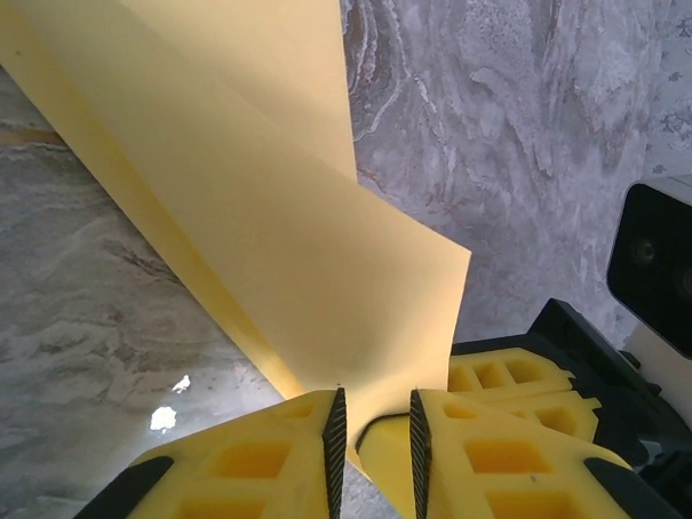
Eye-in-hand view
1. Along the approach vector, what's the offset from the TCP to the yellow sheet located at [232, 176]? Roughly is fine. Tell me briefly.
9 mm forward.
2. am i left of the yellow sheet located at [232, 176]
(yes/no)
No
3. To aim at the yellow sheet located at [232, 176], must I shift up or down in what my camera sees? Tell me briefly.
Looks like up.
